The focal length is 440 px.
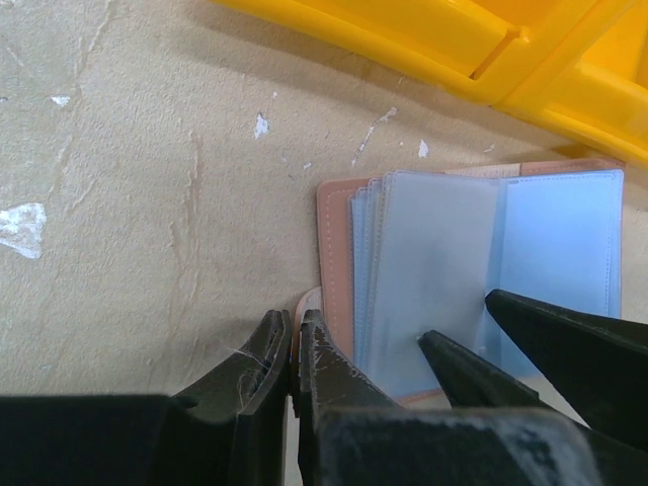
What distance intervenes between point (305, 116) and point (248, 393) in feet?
0.377

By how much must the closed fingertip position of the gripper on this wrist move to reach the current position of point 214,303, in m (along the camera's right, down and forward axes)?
(-0.031, -0.004, 0.012)

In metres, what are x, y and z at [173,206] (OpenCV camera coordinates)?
(-0.052, -0.013, 0.150)

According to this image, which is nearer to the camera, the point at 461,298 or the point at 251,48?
the point at 251,48

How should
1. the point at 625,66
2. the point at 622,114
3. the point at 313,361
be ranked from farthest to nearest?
1. the point at 625,66
2. the point at 622,114
3. the point at 313,361

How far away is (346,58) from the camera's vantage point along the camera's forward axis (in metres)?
0.168

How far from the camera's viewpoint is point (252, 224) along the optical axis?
16.2 cm

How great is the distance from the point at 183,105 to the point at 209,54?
0.065 feet

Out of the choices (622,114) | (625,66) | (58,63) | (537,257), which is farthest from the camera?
(625,66)

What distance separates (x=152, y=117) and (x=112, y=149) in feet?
0.054

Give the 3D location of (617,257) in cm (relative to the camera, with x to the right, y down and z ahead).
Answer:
(14.4, 0.7, 21.2)

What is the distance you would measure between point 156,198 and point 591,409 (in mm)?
178

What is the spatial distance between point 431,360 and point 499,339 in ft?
0.157

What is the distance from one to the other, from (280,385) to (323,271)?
86 millimetres

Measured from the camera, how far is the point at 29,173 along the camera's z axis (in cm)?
13.2

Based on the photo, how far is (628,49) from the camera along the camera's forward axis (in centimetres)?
22.6

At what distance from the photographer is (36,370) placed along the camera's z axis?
13.9cm

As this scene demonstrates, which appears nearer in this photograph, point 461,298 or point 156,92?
point 156,92

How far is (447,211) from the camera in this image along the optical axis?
18.5cm

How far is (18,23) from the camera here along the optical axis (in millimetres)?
126

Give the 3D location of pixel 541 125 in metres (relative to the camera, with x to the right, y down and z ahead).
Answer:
(0.087, -0.047, 0.175)

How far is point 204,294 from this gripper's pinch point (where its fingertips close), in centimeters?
3.7

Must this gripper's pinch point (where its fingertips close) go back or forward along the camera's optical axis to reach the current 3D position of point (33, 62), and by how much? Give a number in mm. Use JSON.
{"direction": "back", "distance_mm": 19}

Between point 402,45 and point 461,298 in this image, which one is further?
point 461,298

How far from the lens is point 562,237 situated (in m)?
0.204

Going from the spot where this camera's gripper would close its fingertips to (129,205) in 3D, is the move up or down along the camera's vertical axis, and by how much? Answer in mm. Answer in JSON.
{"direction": "up", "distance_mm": 39}

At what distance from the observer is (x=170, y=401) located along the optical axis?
0.035 metres
